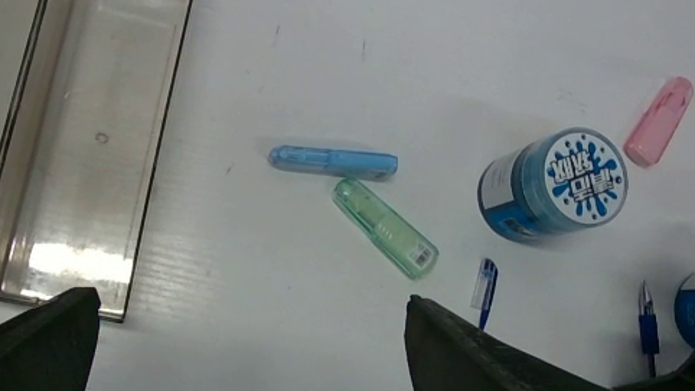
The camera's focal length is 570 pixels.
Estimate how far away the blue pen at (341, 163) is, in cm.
37.4
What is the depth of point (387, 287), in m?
0.386
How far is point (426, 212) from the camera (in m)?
0.399
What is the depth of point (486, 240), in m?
0.405
